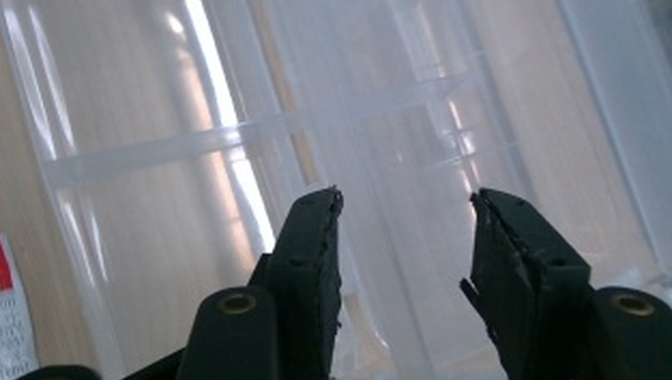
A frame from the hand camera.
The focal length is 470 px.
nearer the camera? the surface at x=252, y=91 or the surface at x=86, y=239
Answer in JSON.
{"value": "surface at x=86, y=239"}

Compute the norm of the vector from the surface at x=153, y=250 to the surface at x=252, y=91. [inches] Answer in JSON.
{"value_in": 4.8}

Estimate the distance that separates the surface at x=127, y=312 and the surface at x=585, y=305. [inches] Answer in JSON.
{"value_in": 10.3}

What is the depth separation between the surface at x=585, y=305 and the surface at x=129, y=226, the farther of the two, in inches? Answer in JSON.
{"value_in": 8.4}

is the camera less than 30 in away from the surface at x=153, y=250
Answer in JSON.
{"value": true}

